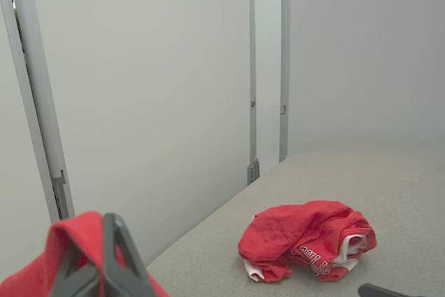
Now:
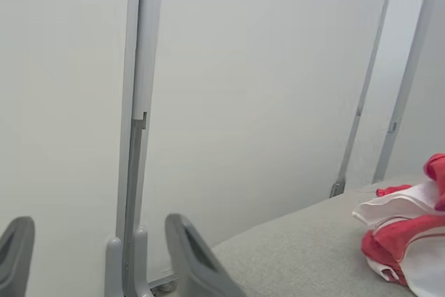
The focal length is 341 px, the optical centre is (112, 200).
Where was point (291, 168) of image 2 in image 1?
[207, 168]
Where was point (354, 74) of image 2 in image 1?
[241, 73]
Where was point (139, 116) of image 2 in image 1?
[57, 174]
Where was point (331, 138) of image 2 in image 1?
[236, 132]
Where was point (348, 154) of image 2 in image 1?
[254, 140]
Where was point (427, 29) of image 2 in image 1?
[288, 27]
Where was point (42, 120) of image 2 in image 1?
out of view
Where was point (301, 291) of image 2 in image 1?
out of view
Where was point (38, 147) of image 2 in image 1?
out of view
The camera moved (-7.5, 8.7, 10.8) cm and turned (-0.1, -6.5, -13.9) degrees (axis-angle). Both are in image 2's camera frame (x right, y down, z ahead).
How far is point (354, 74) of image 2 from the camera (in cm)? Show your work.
Match in image 1: (241, 73)
Lens distortion: too large to triangulate
Depth: about 113.8 cm
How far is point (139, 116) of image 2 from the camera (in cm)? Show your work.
Match in image 1: (57, 174)
Lens distortion: small
Corrected for the turn = (57, 174) rotated by (0.1, 6.5, 13.9) degrees = (104, 166)
Shift in y = 166 - 116 = 50 px
Pixels from centre = 166 - 200 = -34 px
Depth = (focal length * move down - pixels from centre * move ahead) / shift = (341 * 8.7 - (-34) * 10.8) / 50 = (2966.7 - (-367.2)) / 50 = 3333.9 / 50 = 66.7 cm
